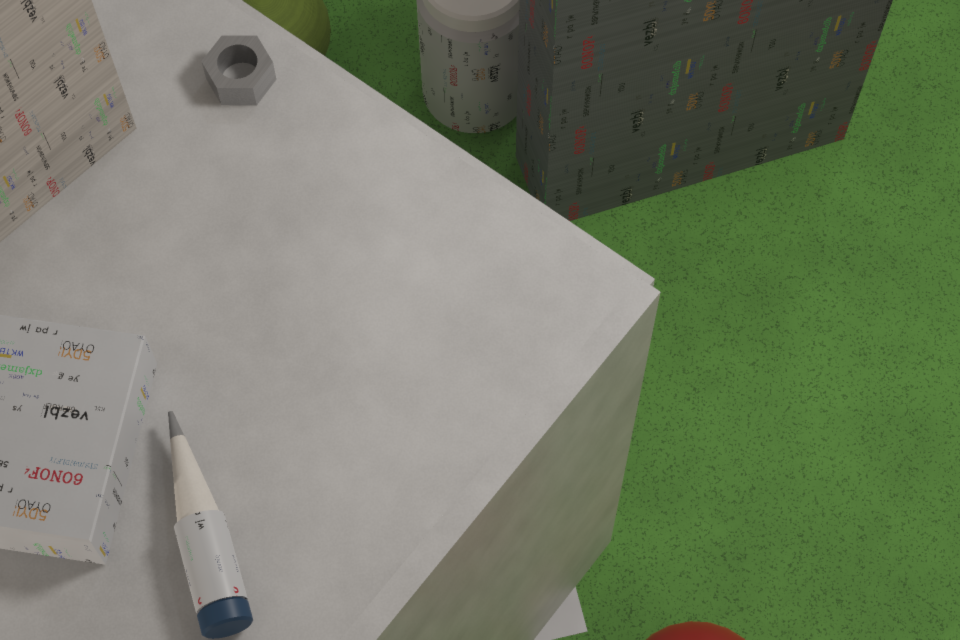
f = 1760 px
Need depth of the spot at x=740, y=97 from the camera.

The spot at x=740, y=97 sits about 100.2 cm away.

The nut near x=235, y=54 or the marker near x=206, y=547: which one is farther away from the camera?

My answer is the nut.

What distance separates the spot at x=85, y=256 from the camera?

70.4 cm, roughly.

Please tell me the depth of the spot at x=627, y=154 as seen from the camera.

Depth: 101.9 cm.

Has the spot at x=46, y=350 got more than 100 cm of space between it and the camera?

No.

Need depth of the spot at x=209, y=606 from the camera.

I'd say 62.4 cm.

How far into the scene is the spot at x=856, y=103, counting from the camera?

Roughly 105.6 cm.

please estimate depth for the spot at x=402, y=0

I'd estimate 114.1 cm.

